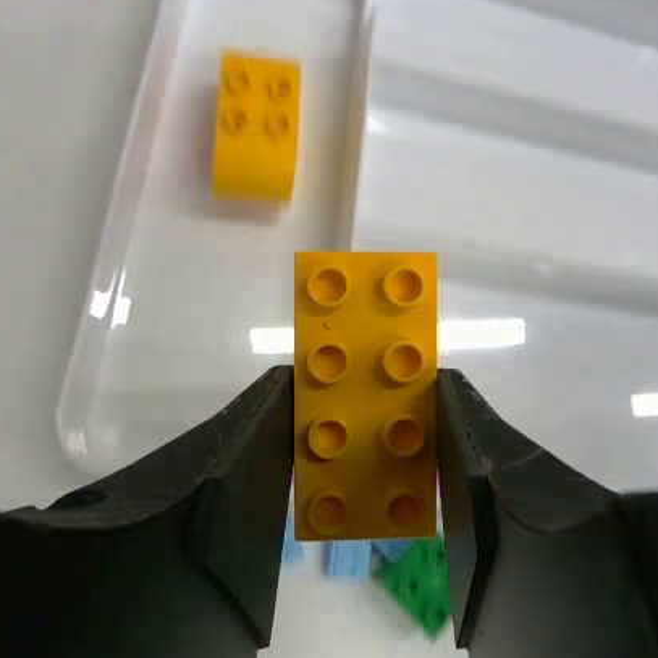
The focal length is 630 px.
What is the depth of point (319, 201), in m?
0.28
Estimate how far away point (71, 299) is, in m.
0.25
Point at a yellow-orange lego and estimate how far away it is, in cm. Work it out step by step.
Position in the image: (362, 304)
Opposite edges: (366, 253), (366, 537)
Apparent size = 537 - 253 = 284 px
True size: about 6.2 cm
Depth = focal length * true size / apparent size = 630 * 6.2 / 284 = 13.8 cm
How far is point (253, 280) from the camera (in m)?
0.27
